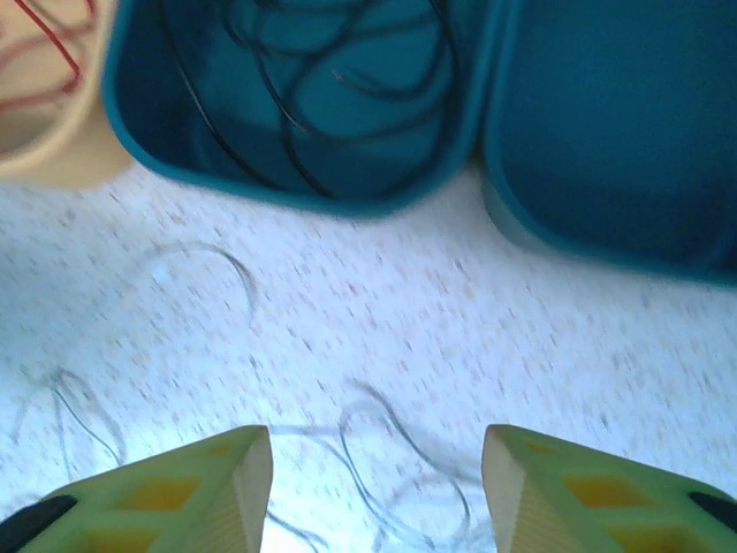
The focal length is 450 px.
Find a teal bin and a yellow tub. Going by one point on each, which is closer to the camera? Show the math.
Teal bin: pixel (334, 106), depth ~ 25.4 cm
Yellow tub: pixel (58, 137), depth ~ 19.2 cm
Depths: 19.2 < 25.4
Closer: yellow tub
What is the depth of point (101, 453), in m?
0.24
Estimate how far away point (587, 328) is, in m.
0.24
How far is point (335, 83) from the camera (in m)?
0.26
